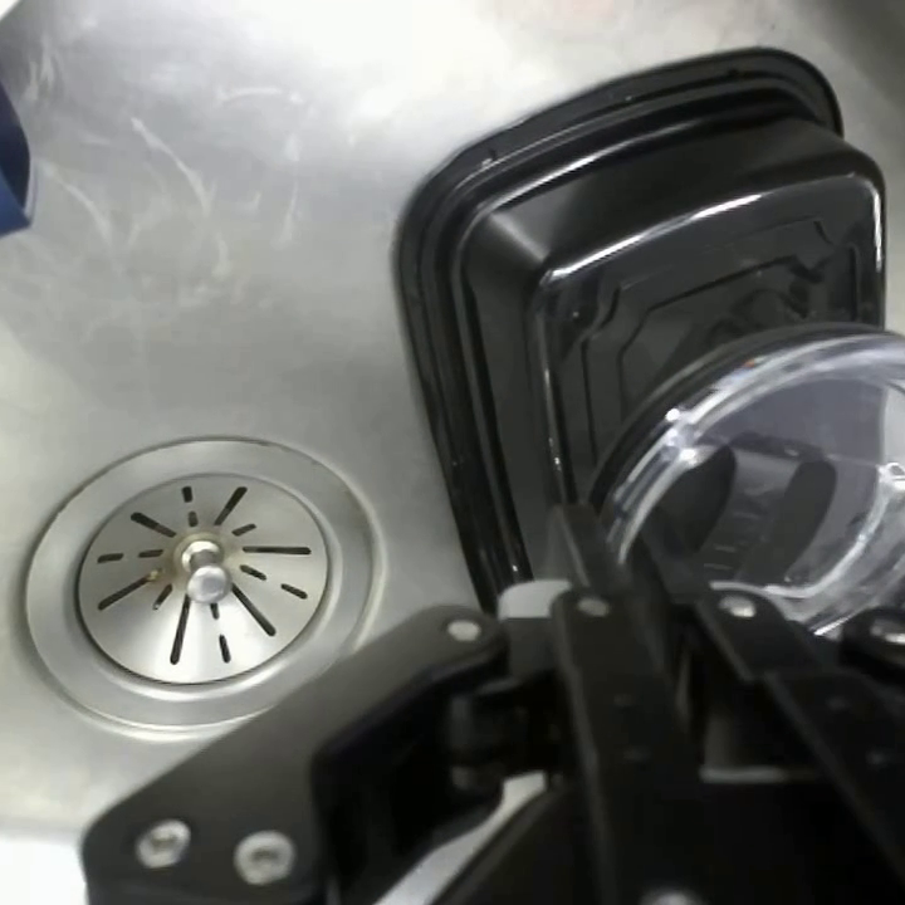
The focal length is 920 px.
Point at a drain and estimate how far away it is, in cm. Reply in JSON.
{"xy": [204, 557], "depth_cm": 29.3}
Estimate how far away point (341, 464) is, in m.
0.293
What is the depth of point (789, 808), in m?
0.092
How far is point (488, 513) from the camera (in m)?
0.294
